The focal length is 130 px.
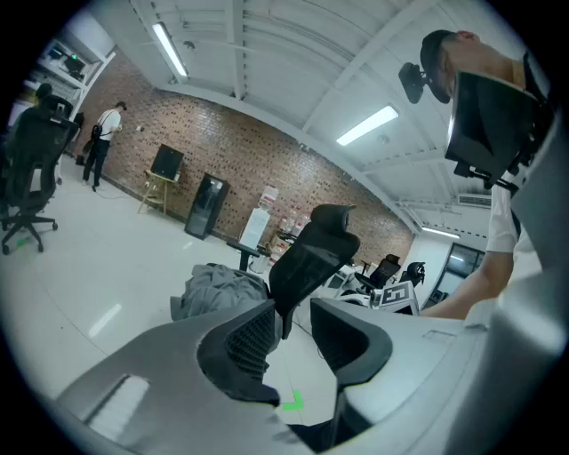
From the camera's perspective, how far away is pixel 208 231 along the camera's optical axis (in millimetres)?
2227

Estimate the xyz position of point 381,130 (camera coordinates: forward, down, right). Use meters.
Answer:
(1.607, -1.604, 1.498)

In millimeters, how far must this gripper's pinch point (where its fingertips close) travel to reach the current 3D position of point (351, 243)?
483

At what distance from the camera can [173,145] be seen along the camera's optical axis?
1.899 metres

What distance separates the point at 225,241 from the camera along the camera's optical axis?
2.528m

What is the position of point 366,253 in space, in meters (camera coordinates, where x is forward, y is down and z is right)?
(3.437, 0.675, 2.189)

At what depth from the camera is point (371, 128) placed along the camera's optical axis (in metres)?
1.324

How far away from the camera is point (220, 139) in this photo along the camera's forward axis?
2.116 meters

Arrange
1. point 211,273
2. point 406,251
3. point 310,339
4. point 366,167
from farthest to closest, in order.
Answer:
point 406,251 > point 366,167 > point 310,339 > point 211,273

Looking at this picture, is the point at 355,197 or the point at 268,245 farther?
the point at 355,197

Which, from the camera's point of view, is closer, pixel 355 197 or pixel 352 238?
pixel 352 238

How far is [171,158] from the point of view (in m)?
1.607

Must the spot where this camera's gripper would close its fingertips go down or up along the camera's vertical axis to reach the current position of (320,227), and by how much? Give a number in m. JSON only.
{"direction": "up", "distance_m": 0.069}

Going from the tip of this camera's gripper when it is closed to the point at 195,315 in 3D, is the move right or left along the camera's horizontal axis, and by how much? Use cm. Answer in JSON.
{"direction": "left", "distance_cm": 29.3}

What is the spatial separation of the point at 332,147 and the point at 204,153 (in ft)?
8.695

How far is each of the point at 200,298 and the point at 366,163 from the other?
143.20 inches

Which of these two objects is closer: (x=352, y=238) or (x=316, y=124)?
(x=352, y=238)

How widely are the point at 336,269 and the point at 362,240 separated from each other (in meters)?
3.309

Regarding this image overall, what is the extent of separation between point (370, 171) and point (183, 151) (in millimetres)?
3940

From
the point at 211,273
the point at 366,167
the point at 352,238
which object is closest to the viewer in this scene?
the point at 352,238

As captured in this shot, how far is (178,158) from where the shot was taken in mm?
1695

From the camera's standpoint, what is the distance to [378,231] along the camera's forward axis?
339.1 centimetres

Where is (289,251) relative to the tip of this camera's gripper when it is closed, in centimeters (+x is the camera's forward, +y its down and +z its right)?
(80.5, 9.4, -0.2)

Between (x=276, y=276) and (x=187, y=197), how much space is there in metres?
2.476

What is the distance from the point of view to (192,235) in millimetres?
1979

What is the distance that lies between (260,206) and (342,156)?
215.1cm

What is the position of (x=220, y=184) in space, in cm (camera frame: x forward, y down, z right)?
(193.8, -71.8, -106.9)
